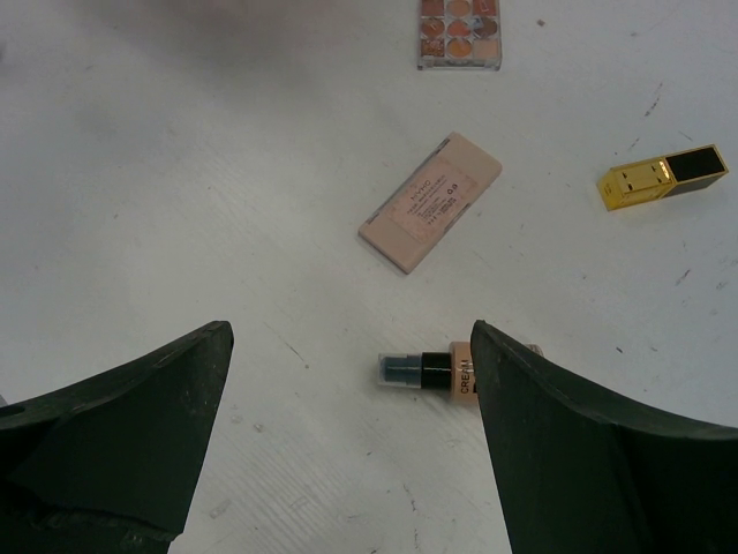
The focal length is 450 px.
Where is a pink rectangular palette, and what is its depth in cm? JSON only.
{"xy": [430, 202], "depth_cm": 31.3}
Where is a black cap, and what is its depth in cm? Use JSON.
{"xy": [444, 369], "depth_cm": 26.2}
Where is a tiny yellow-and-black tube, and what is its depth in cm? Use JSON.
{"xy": [663, 177], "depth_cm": 29.7}
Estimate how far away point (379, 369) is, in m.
0.27
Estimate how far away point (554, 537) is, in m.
0.09
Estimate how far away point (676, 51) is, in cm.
35.1
